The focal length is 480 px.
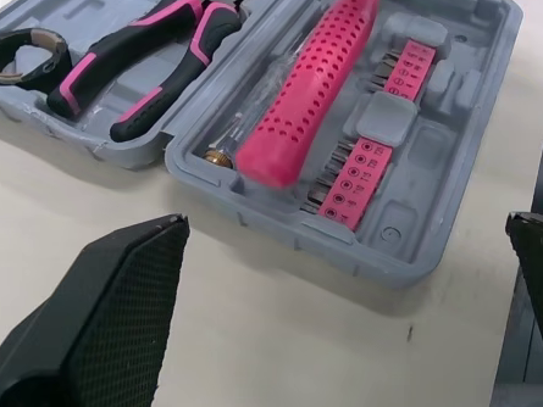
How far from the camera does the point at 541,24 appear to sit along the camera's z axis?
0.874ft

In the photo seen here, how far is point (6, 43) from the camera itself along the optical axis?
25.6 cm

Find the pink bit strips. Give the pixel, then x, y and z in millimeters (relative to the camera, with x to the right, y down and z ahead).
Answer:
(367,159), at (42, -20, 207)

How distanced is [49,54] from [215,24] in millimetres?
86

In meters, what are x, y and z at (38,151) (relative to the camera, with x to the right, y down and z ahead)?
(-0.105, -0.024, 0.226)

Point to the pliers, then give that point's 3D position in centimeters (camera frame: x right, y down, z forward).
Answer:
(125, 51), at (-7.4, -7.8, 24.9)

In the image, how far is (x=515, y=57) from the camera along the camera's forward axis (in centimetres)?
25.3

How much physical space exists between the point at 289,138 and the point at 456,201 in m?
0.075

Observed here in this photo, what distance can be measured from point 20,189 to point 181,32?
0.117 meters

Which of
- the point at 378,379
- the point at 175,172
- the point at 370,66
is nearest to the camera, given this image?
the point at 378,379

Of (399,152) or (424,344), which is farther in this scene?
(399,152)

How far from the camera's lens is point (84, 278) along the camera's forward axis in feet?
0.231

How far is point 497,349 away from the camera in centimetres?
17.0

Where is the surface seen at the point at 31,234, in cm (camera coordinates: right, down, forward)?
(-9.7, 1.2, 20.4)

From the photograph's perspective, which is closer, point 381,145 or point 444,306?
point 444,306

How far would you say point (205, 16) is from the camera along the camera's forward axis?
255mm

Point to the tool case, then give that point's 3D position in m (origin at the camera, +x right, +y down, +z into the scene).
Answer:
(459, 176), at (0.079, -0.012, 0.197)

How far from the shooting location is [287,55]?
241mm

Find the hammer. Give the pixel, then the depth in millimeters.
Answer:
(306, 79), 185 millimeters

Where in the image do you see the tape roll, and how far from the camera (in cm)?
(15,54), 25.8 cm

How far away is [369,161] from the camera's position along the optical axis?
0.678 feet

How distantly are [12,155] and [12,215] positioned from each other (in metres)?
0.032
